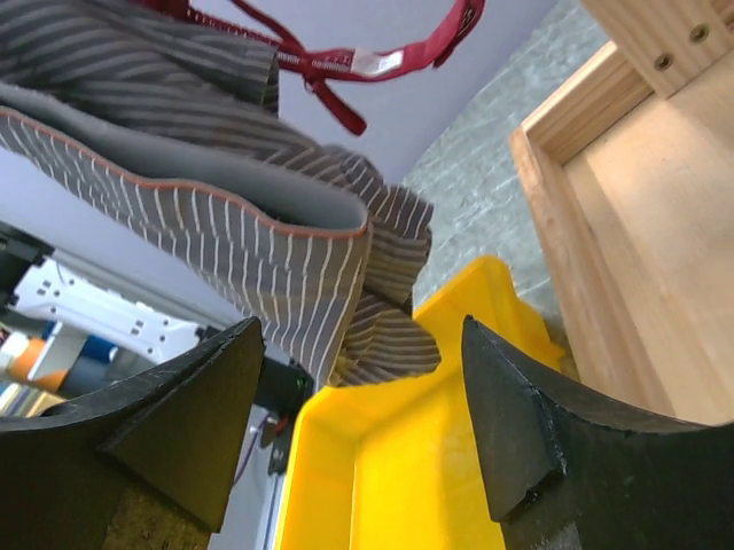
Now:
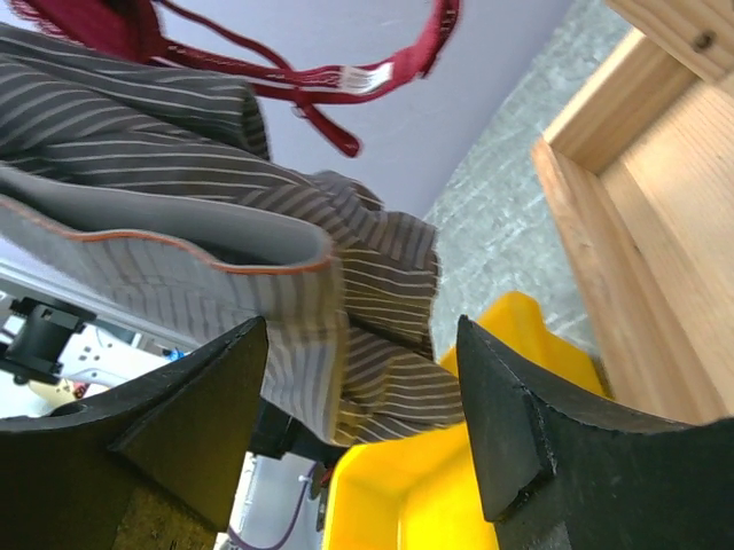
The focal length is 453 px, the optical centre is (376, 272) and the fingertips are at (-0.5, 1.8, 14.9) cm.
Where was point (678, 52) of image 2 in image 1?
[642, 67]
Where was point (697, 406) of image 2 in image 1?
[628, 348]
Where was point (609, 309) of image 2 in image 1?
[569, 271]
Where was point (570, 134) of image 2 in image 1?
[545, 126]
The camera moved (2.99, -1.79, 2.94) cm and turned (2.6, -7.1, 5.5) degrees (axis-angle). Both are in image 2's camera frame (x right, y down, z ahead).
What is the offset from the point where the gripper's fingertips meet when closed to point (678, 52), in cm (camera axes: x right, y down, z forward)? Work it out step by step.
In image 1: (642, 67)
Lens distortion: small
Without the rotation = (642, 67) rotated by (-2.6, 7.1, -5.5) degrees = (695, 47)
Disparity in x = 695 - 678 = 17 px
Pixels from centre = 695 - 376 = 319 px
Depth = (focal length * move right - pixels from centre * move ahead) / disparity = (453 * 2.99 - 319 * 2.94) / 17 = (1354.47 - 937.86) / 17 = 416.61 / 17 = 24.5 cm
Right of the camera: about 16.6 cm
Down from the camera: about -12.1 cm
From the fingertips = (right, down, depth) - fingertips = (16.6, -12.1, 24.5) - (-0.5, 1.8, 14.9) = (17.1, -13.9, 9.6) cm
Between the fingers? no
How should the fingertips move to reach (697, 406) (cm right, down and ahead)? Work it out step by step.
In image 1: (628, 348)
Lens distortion: small
Without the rotation = (628, 348) rotated by (-2.6, 7.1, -5.5) degrees = (718, 347)
Disparity in y = 347 - 406 = -59 px
Pixels from centre = 347 - 272 = 75 px
Depth = (focal length * move down - pixels from centre * move ahead) / disparity = (453 * (-1.79) - 75 * 2.94) / (-59) = (-810.87 - 220.5) / (-59) = -1031.37 / (-59) = 17.5 cm
Right of the camera: about 12.6 cm
Down from the camera: about 5.2 cm
From the fingertips = (right, down, depth) - fingertips = (12.6, 5.2, 17.5) - (-0.5, 1.8, 14.9) = (13.1, 3.4, 2.6) cm
Between the fingers? no
